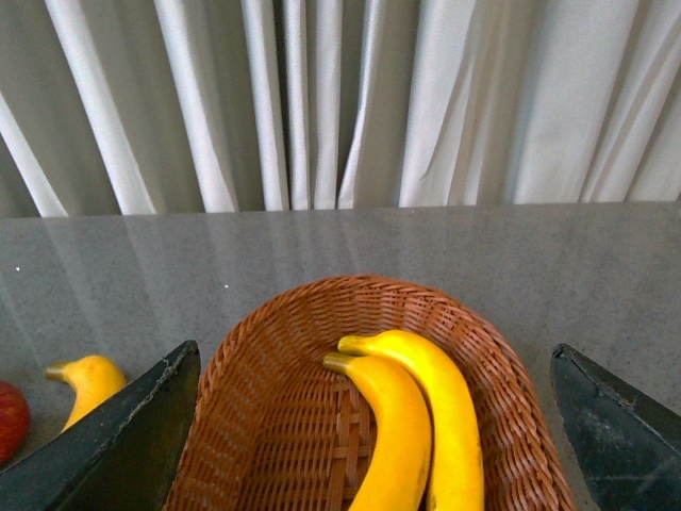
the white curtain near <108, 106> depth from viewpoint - 58.2 cm.
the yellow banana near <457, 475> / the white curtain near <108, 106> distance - 61.6 cm.
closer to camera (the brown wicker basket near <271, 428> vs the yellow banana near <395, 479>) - The yellow banana.
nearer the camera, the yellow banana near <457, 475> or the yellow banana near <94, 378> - The yellow banana near <457, 475>.
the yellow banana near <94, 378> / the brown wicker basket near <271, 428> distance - 15.9 cm.
